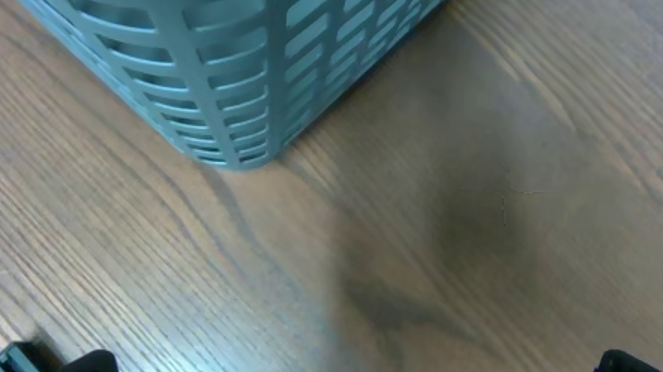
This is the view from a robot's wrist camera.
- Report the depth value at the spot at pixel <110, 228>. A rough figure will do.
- 34 centimetres.
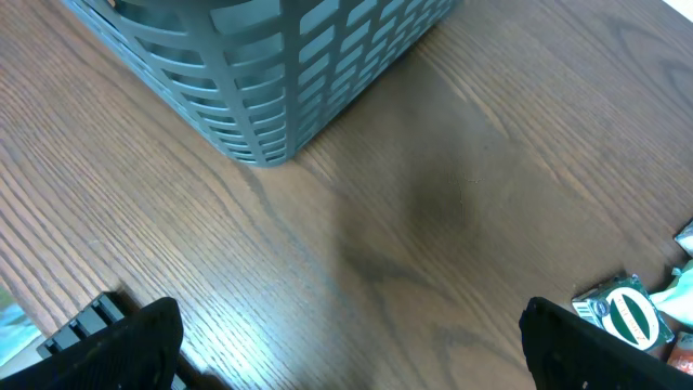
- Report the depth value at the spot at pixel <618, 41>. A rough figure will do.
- 45 centimetres.
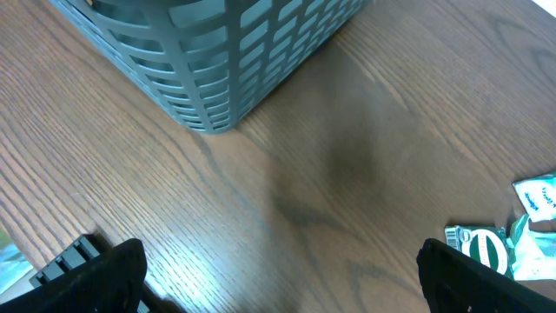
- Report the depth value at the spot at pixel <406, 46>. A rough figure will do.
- 42 centimetres.
